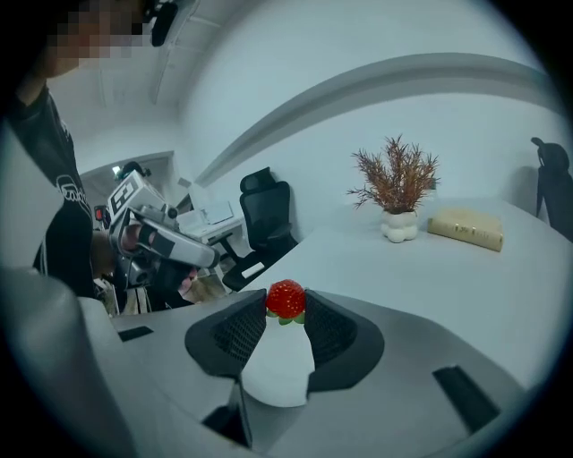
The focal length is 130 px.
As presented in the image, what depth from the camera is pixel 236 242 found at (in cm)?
172.8

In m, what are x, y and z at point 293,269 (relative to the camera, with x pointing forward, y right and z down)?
(0.340, 0.018, 0.110)

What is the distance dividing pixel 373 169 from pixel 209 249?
0.379 metres

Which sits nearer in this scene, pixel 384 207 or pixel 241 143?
pixel 384 207

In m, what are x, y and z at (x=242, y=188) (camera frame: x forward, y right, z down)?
(1.176, -0.400, -0.357)

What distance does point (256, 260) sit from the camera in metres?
1.109

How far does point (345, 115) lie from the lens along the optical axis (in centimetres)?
62.9

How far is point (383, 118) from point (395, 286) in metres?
0.838

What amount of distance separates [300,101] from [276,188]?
0.647 metres

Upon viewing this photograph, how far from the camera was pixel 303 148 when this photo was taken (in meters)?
0.870

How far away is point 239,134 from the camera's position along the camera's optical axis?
0.982 metres

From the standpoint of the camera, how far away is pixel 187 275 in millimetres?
153

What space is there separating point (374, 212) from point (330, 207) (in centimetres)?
37.8

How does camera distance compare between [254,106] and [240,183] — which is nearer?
[254,106]

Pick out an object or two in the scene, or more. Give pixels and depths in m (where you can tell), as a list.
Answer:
- white vase (399, 227): 0.290 m
- pale block (466, 227)
- strawberry (286, 299): 0.105 m
- plate (277, 368)

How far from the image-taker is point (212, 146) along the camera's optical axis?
1.277 m

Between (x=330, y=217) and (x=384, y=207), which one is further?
(x=330, y=217)

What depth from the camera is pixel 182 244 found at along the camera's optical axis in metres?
0.131
